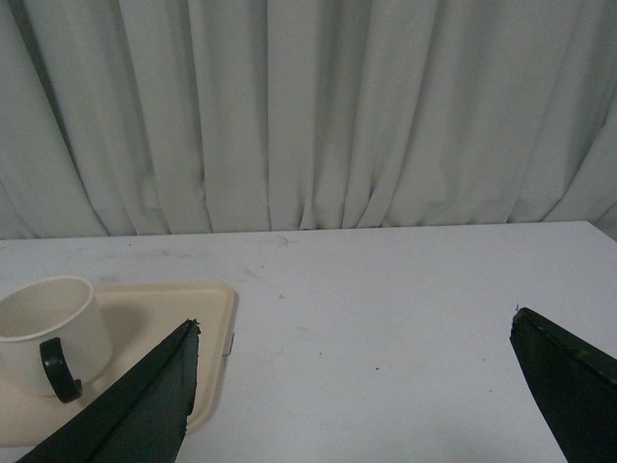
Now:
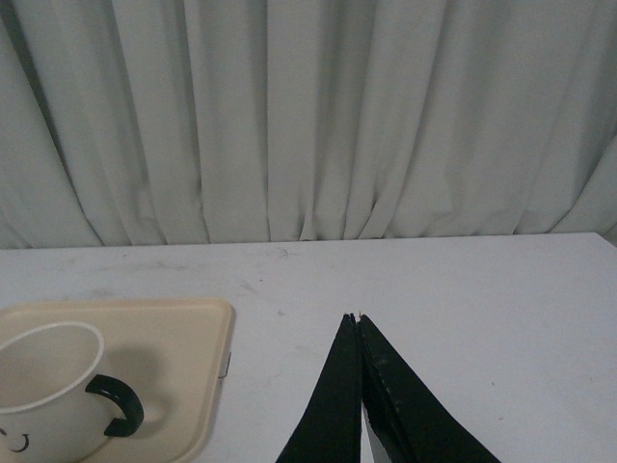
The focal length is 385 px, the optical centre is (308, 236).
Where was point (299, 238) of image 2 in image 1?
[299, 227]
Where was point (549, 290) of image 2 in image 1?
[540, 275]
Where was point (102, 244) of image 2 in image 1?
[108, 234]
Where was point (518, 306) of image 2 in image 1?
[509, 289]
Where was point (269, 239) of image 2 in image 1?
[270, 228]
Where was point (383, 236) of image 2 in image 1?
[380, 225]
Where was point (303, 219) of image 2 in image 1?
[302, 208]
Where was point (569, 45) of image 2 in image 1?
[557, 38]
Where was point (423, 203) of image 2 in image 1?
[419, 192]
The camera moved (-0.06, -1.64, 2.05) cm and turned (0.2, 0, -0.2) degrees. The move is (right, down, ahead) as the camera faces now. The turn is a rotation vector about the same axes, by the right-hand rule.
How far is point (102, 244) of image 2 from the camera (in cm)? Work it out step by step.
Match in image 1: (108, 234)
Lens distortion: small
With the camera's turn undone = (108, 234) rotated by (-0.2, 0, 0.2) degrees = (108, 235)
Parallax in y = 235 - 244 = -9 px, too small to triangulate
Depth by eye ≈ 64.4 cm
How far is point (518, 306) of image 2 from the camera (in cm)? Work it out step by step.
Match in image 1: (509, 289)
Lens distortion: small
With the camera's turn undone = (509, 289) rotated by (-0.2, 0, 0.2) degrees = (509, 291)
Parallax in y = 291 - 306 = -15 px
Pixels from centre = 291 - 236 = 55 px
Depth = (focal length · move down - pixels from centre · move ahead) / parallax = (385 · (-1.64) - 55 · 2.05) / (-15) = (-631.4 - 112.75) / (-15) = -744.15 / (-15) = 49.6 cm
